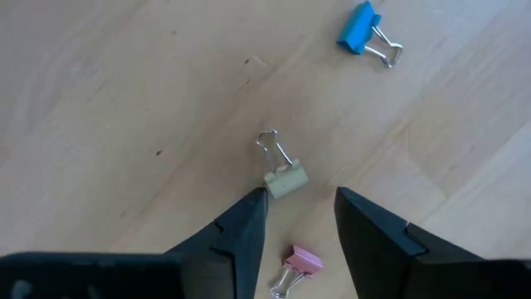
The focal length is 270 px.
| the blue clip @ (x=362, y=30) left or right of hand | Right |
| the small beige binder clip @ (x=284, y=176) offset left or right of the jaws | 0.003m to the left |
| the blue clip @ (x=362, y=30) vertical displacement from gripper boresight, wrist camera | 0.064m up |
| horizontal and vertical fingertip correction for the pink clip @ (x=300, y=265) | 0.004m to the right, 0.032m down |
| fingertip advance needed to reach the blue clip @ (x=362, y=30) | 0.009m |
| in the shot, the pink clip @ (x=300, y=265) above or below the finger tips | Below |
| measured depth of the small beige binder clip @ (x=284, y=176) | 0.108m |
